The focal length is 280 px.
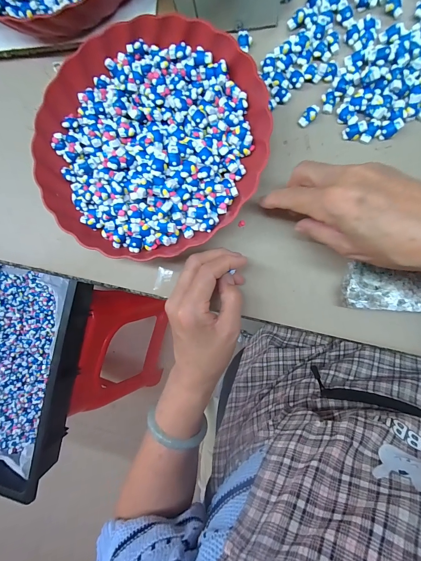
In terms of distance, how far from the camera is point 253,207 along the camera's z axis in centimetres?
29.9

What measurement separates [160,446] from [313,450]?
15.5 cm

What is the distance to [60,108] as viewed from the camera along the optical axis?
31.3 centimetres

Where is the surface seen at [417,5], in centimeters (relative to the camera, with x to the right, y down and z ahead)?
(20.8, -27.6, 27.9)

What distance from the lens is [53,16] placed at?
11.39 inches

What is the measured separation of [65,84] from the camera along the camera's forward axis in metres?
0.31

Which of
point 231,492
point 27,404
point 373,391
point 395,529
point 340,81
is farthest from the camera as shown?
point 27,404

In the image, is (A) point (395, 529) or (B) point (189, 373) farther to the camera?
(B) point (189, 373)

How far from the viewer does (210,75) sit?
0.30 meters

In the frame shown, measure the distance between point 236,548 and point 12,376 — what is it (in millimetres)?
608

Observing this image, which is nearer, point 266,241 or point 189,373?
point 189,373

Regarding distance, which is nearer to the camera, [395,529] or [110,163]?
[395,529]

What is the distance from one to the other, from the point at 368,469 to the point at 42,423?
0.55 m

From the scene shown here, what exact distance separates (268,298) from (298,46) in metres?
0.26

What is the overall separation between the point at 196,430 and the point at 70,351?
1.187 ft

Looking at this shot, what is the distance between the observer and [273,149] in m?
0.31

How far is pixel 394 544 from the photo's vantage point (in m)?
0.16

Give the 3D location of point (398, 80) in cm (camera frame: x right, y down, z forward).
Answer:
(18.2, -19.4, 26.9)

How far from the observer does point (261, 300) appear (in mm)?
299

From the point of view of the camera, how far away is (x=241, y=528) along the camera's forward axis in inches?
7.27

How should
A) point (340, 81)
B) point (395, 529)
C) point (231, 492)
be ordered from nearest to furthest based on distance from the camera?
point (395, 529) → point (231, 492) → point (340, 81)

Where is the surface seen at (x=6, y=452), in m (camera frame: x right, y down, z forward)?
(-0.436, 0.367, 0.594)

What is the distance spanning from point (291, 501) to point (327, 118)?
34.4 centimetres
